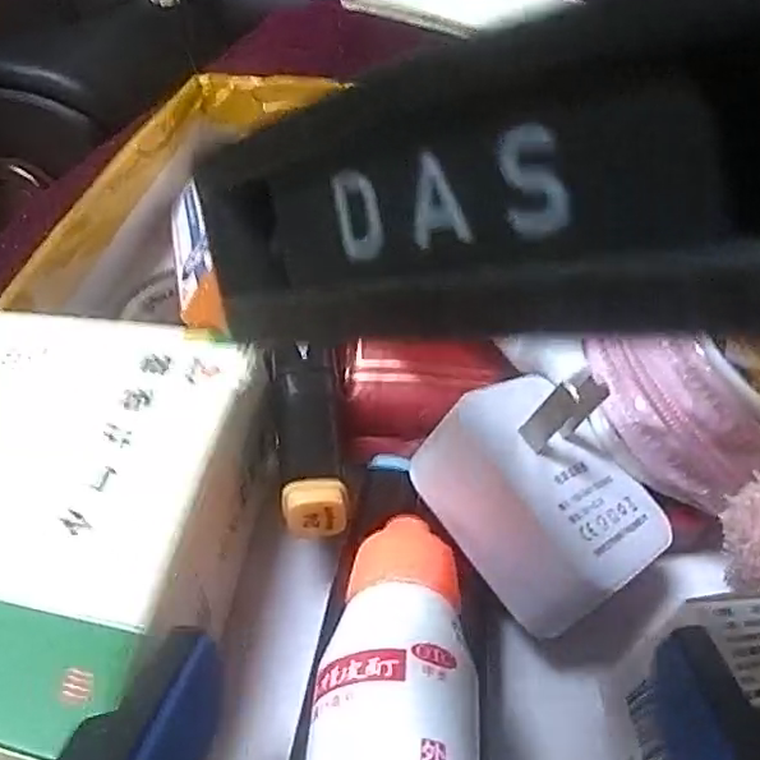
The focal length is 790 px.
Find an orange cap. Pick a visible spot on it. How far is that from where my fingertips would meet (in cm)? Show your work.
Where the fingertips would meet: pixel (435, 636), depth: about 13.1 cm
Orange cap: pixel (401, 549), depth: about 14.2 cm
Forward = object depth - fingertip depth = 14.2 - 13.1 = 1.1 cm
Right of the fingertips: about -0.6 cm
Down from the fingertips: about -1.3 cm
Straight-line distance = sqrt(forward^2 + right^2 + down^2) = sqrt(1.1^2 + (-0.6)^2 + (-1.3)^2) = 1.8 cm
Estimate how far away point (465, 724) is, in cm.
11.2
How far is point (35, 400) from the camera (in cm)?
14.3
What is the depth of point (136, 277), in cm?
23.8
